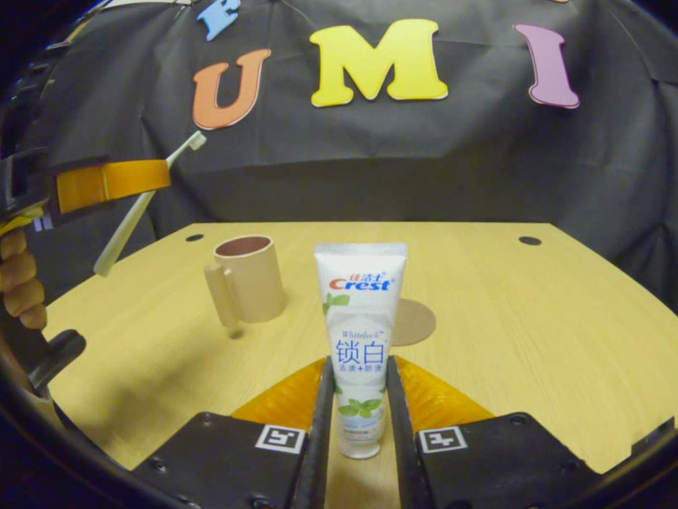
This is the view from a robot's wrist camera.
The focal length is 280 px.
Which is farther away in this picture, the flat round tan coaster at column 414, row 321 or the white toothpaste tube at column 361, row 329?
the flat round tan coaster
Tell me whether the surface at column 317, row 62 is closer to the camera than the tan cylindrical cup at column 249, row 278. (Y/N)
N
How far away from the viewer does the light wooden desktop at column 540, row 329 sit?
about 0.246 metres
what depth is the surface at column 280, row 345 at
about 0.288 metres
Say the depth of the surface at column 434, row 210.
about 0.661 metres
